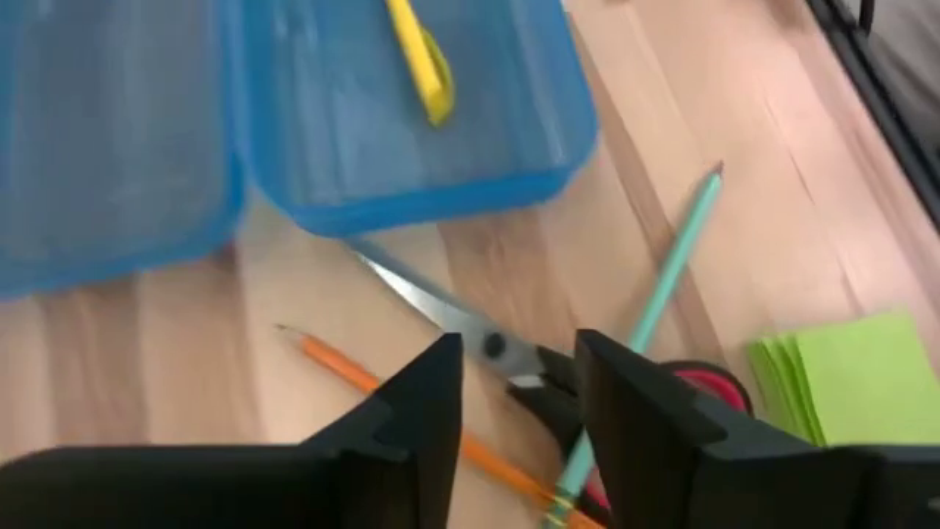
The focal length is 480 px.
Query: If crop_x is updated from the teal pencil seen at (576, 475)'s center x to the orange pencil seen at (317, 350)'s center x, does the crop move toward the left or right?
Result: Left.
Query: If the teal pencil seen at (576, 475) and the orange pencil seen at (317, 350) were both pushed rightward across the camera's view, which of the teal pencil seen at (576, 475) or the orange pencil seen at (317, 350) would be in the lead?
Result: The teal pencil.
